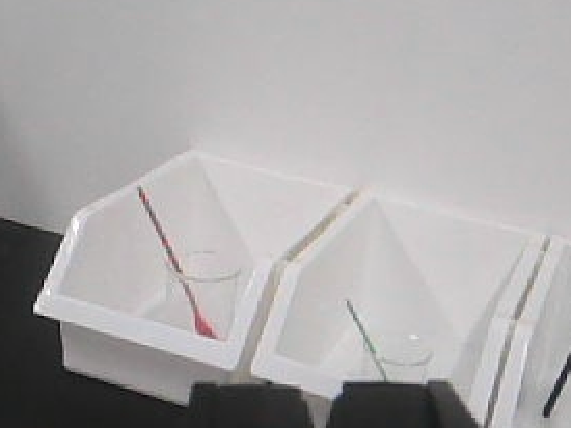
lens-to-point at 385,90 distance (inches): 32.2
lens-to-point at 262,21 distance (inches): 32.9
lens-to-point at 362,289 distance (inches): 33.0
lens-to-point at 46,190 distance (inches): 38.0
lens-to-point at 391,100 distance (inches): 32.3
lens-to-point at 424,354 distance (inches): 27.7
